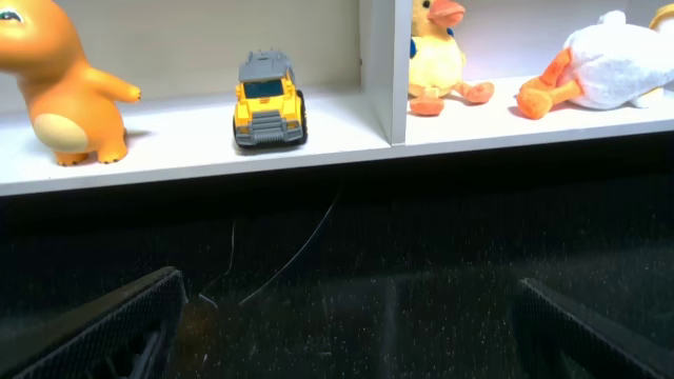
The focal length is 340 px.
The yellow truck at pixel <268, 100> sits 281 mm from the camera.
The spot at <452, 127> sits 314 mm from the camera.
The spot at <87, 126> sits 279 mm from the camera.
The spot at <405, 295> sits 278 mm from the camera.
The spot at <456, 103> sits 363 mm from the camera.
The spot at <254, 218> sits 376 mm from the camera.
